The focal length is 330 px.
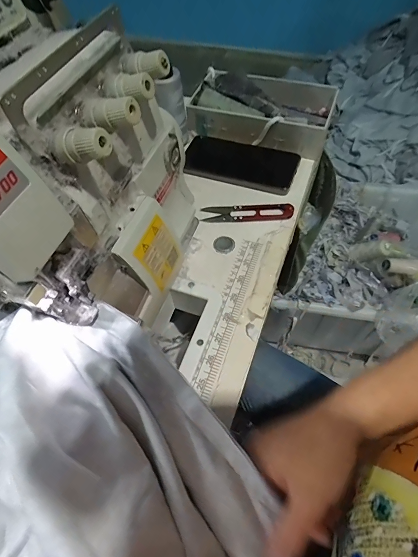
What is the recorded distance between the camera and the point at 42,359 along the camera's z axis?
22.0cm

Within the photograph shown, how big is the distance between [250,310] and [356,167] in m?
1.582

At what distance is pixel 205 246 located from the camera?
40.5cm

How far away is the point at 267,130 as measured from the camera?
0.468 meters

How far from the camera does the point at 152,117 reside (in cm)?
30.2

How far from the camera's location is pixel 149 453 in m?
0.217

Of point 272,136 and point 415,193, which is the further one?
point 415,193

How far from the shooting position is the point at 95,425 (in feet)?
0.669

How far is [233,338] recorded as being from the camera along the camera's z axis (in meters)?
0.341

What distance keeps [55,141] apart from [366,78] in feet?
7.869

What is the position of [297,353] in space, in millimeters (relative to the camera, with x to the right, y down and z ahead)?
(312, 264, 1148)

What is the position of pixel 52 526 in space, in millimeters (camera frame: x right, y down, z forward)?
(-80, 128, 167)

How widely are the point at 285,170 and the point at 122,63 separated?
0.306m

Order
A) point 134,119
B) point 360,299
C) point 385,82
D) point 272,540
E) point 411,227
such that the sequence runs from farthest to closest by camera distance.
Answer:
1. point 385,82
2. point 411,227
3. point 360,299
4. point 272,540
5. point 134,119

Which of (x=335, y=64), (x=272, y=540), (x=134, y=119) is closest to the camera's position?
(x=134, y=119)

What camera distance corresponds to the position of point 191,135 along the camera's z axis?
525 millimetres

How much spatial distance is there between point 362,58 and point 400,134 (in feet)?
2.585

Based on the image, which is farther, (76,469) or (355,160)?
(355,160)

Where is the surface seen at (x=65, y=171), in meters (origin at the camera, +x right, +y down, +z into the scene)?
(-0.096, -0.072, 0.220)

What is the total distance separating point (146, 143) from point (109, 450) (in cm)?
25.2

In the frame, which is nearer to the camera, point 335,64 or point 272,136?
point 272,136

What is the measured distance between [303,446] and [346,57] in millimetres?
2472

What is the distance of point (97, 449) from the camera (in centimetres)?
20.0
